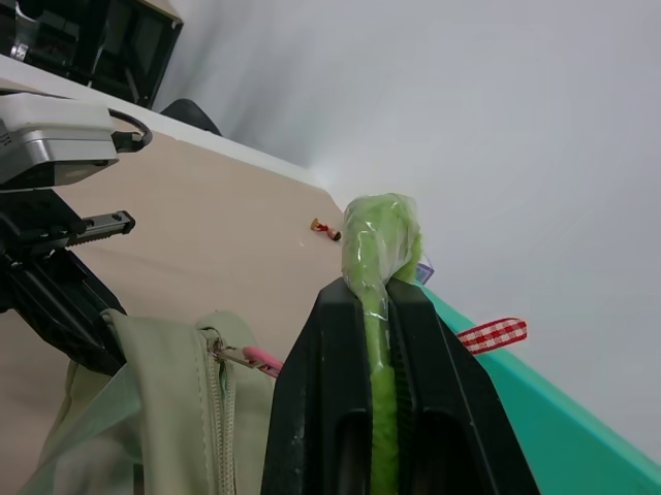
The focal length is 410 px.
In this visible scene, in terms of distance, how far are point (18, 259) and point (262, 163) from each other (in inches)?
29.60

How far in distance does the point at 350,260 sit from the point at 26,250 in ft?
0.573

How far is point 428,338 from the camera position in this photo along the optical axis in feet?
0.222

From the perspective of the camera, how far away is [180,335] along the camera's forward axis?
0.157 meters

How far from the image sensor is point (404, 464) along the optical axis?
0.061 meters

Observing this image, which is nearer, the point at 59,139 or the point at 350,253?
the point at 350,253

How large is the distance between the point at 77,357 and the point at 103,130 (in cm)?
10.8

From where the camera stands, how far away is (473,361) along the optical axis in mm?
66

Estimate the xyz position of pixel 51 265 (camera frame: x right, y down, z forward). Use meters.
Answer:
(-0.134, 0.010, 0.197)

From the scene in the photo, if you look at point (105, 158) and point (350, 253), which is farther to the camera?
point (105, 158)

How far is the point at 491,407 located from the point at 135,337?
134 millimetres

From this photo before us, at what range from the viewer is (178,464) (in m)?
0.124

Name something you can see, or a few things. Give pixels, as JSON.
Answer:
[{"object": "thin pink-red cord", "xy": [258, 361]}]

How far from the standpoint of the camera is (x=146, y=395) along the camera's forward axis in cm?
13.3

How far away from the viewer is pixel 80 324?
190 millimetres

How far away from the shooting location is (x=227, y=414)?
143 mm

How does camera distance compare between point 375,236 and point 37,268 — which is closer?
point 375,236

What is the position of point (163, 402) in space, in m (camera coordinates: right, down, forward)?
(-0.054, 0.052, 0.134)
